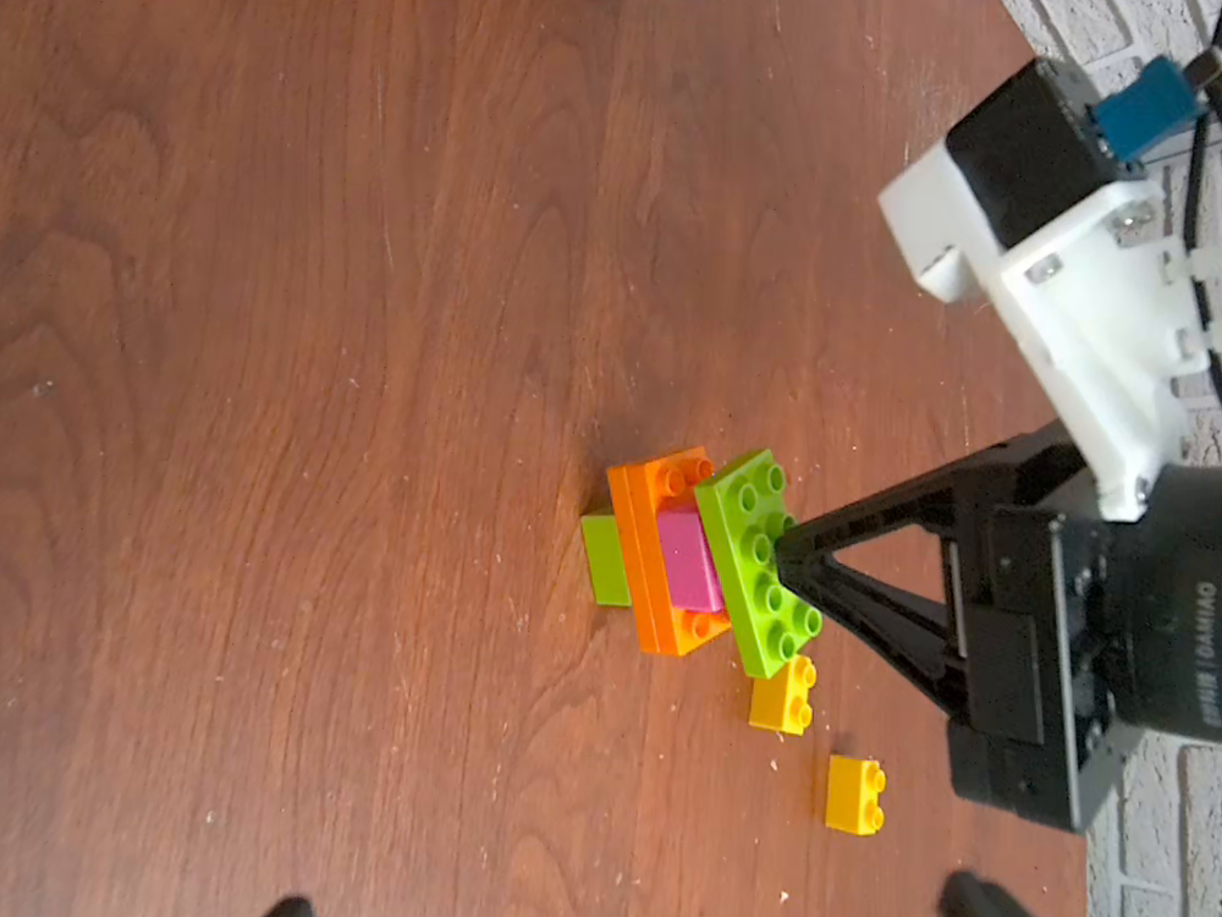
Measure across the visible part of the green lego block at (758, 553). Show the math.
Actual span ≈ 6.7 cm
Edge pixels: (734, 464), (787, 661)
Apparent span = √((787 - 734)² + (661 - 464)²) = 204 px
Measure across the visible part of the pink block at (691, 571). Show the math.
Actual span ≈ 3.3 cm
Edge pixels: (679, 508), (699, 610)
Apparent span = √((699 - 679)² + (610 - 508)²) = 104 px
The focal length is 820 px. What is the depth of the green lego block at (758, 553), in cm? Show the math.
Distance from the camera = focal length × actual span / apparent span = 820 × 6.7 / 204 = 26.9 cm
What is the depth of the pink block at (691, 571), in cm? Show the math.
Distance from the camera = focal length × actual span / apparent span = 820 × 3.3 / 104 = 26.0 cm
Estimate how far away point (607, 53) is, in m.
0.336
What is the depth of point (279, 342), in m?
0.235
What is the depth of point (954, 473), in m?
0.208
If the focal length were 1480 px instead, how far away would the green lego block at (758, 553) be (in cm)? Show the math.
Distance from the camera = focal length × actual span / apparent span = 1480 × 6.7 / 204 = 48.6 cm
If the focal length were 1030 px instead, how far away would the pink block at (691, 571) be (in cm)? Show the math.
Distance from the camera = focal length × actual span / apparent span = 1030 × 3.3 / 104 = 32.7 cm
